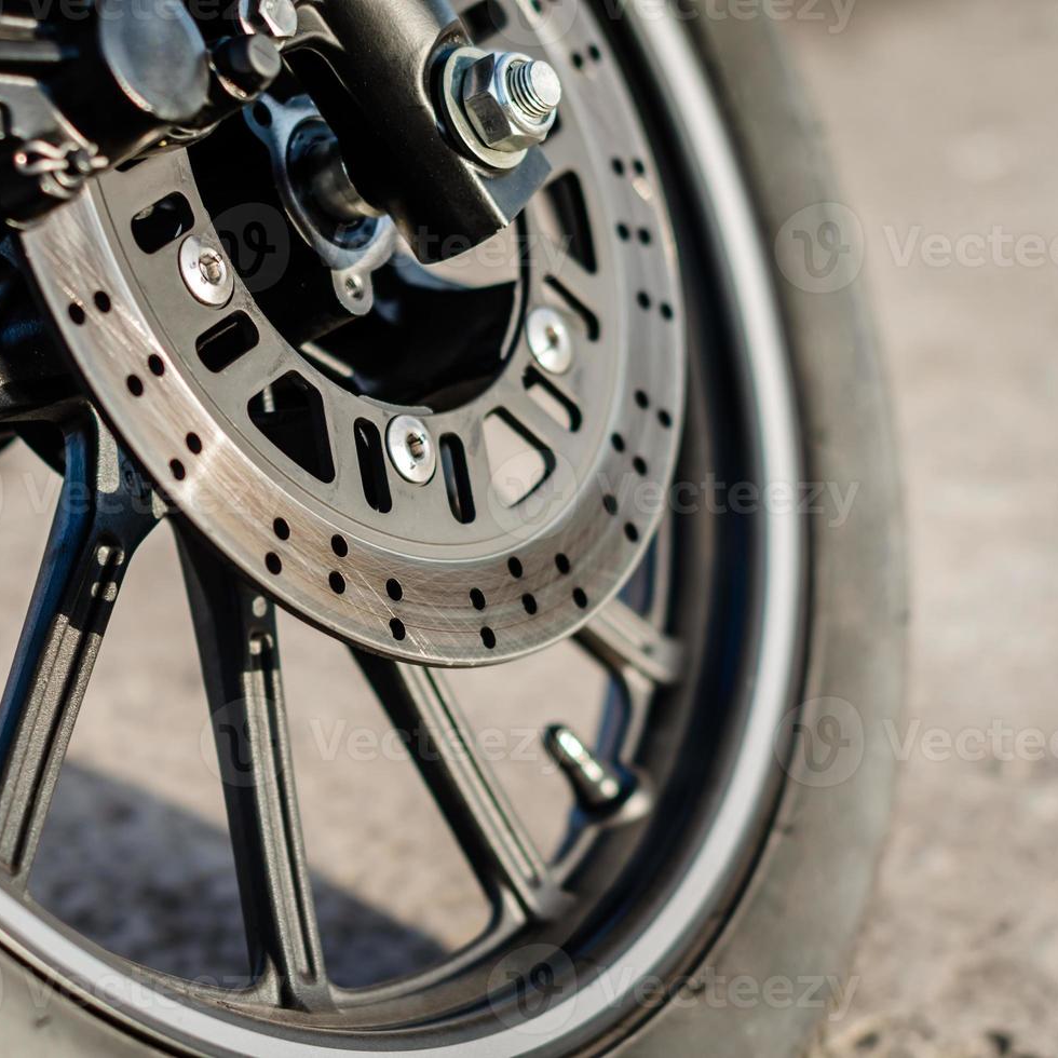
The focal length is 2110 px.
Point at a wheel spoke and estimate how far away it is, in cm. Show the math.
Position in the image: (257, 775)
Opposite edges: (202, 542), (301, 1008)
Span in pixels = sqrt((301 - 202)**2 + (1008 - 542)**2) = 476 px
Real span ~ 18.0 cm
Depth = focal length * real span / span in pixels = 2110 * 18.0 / 476 = 79.8 cm
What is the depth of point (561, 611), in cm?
81.6
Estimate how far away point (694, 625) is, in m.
0.988
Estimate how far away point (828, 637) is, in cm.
96.6
